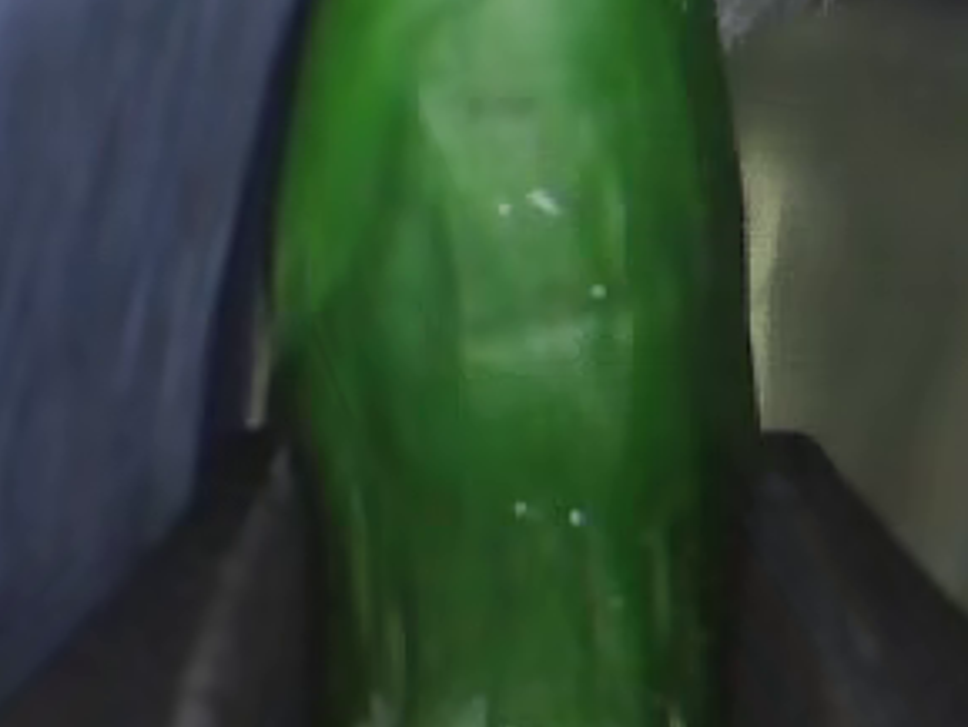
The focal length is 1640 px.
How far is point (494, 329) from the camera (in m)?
0.103
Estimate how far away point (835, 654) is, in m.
0.088
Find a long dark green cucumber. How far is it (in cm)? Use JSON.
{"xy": [510, 427], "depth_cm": 10.3}
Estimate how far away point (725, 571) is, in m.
0.107
